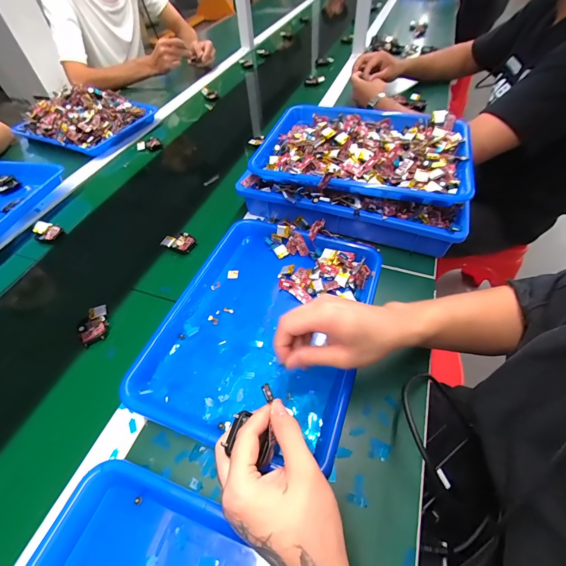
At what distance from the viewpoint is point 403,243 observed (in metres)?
0.48

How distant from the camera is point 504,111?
0.53 metres

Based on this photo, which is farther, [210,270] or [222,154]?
[222,154]

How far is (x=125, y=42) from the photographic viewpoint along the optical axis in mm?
1057

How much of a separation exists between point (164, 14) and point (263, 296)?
126.5 centimetres

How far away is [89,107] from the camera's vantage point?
73.9 cm

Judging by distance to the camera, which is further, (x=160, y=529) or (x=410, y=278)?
(x=410, y=278)

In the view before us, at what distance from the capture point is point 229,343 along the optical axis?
15.74 inches

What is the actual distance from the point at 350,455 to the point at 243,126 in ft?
4.42

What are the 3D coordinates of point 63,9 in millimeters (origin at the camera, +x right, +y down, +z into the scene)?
(-624, -779, 866)

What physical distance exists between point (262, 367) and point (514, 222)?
30.67 inches

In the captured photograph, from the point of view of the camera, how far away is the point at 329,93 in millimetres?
1116

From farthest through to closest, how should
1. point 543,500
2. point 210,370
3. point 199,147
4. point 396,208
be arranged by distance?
point 199,147, point 396,208, point 210,370, point 543,500

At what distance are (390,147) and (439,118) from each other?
0.13m

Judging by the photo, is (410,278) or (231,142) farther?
(231,142)

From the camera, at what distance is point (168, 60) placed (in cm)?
92.3

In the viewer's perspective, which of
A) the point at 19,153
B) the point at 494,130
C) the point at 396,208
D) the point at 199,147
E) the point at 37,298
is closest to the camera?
the point at 396,208

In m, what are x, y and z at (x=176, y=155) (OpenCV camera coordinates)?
(-0.435, -0.518, 1.239)

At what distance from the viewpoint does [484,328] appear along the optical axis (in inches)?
13.64

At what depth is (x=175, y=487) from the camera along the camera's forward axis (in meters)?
0.29

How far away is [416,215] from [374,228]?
6.5 cm

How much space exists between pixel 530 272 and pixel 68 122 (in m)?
2.31

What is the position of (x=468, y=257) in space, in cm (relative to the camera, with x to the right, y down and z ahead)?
(54.7, -7.6, 90.0)
